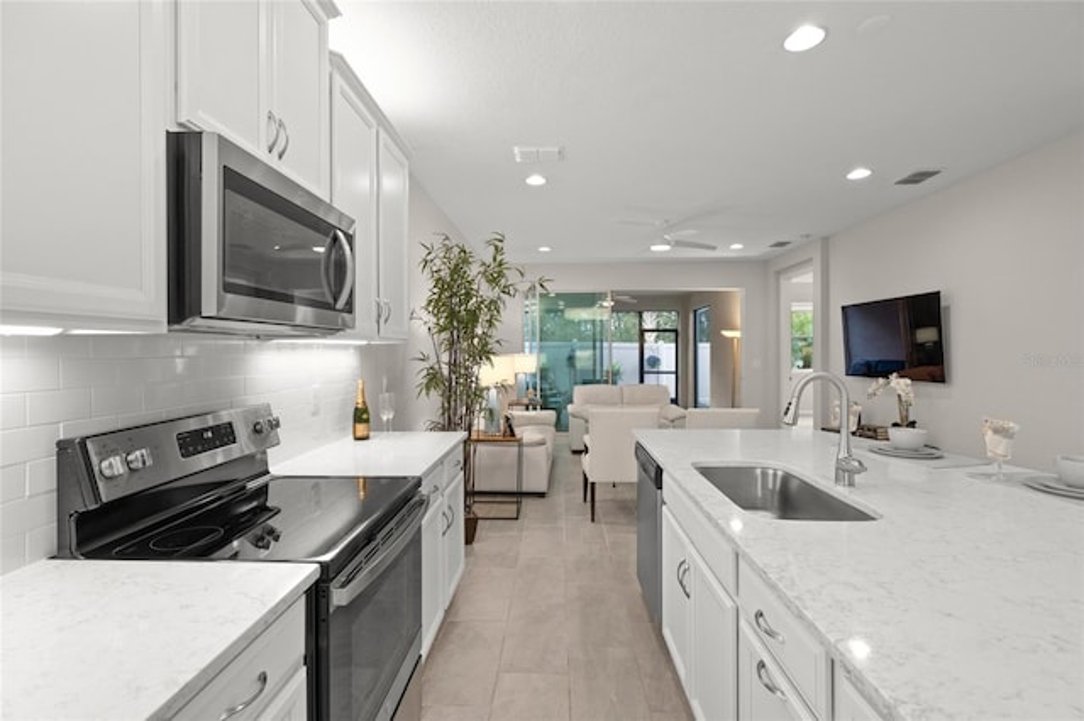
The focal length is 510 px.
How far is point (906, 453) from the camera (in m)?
2.094
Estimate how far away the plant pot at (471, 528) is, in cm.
365.6
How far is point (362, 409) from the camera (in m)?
2.572
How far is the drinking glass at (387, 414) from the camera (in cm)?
272.1
